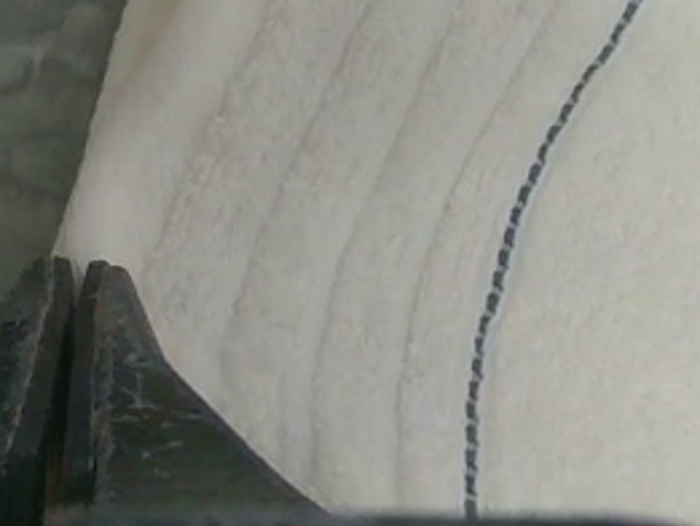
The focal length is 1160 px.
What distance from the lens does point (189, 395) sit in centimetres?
9.9

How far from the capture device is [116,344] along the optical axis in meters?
0.109

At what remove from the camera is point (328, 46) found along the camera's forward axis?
0.565 feet

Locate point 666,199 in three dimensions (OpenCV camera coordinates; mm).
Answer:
(50, -11, 200)

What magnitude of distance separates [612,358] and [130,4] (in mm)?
95

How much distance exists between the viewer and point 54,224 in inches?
6.72

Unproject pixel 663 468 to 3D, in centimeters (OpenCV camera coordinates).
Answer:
(4.9, 3.2, 20.2)

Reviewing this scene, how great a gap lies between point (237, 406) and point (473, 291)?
0.042 m

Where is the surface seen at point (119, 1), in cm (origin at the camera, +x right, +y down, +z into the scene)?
(-3.6, -4.1, 17.7)

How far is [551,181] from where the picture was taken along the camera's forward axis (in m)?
0.190

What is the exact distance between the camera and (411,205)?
0.593 ft

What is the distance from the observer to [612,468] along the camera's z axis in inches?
7.78

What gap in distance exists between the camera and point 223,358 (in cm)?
17.0

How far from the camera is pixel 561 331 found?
0.194 meters
